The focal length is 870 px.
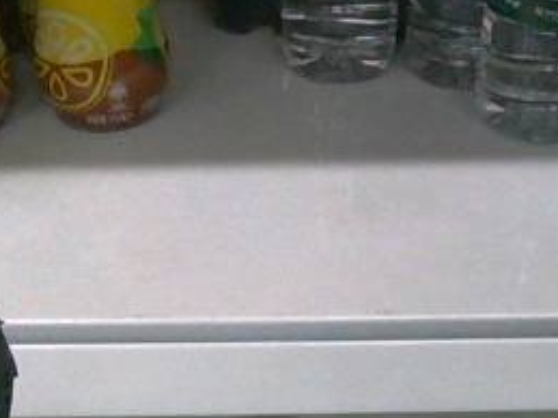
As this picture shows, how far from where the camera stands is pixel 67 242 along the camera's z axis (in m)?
0.356

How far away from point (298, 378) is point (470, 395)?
64 millimetres

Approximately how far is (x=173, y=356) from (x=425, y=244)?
112mm

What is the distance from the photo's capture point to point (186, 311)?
321mm

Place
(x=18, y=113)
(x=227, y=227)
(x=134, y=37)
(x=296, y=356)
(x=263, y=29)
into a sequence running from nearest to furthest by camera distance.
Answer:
(x=296, y=356) < (x=227, y=227) < (x=134, y=37) < (x=18, y=113) < (x=263, y=29)

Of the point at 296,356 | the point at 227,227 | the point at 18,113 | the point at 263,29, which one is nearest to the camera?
the point at 296,356

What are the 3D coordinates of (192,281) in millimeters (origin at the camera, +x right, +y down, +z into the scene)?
(-33, 28, 336)

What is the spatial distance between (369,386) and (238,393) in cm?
4.8

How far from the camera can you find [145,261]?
1.133ft

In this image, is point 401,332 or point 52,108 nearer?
point 401,332

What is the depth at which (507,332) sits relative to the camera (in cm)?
32.0

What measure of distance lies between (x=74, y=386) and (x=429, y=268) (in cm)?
14.2

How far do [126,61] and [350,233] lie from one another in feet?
0.455

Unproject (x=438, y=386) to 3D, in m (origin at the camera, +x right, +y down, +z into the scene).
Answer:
(0.058, 0.065, 0.320)

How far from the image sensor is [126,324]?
316 millimetres

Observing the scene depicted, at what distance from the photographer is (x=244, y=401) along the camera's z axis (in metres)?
0.321

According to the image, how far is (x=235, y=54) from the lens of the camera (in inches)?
20.16

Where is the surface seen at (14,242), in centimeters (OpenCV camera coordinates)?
(-10.8, 1.4, 35.6)

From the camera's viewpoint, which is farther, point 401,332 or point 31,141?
point 31,141

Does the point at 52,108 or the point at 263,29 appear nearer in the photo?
the point at 52,108

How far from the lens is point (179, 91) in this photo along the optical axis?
1.545ft

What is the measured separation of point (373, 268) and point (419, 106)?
0.141 metres

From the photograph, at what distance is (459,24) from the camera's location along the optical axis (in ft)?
1.470
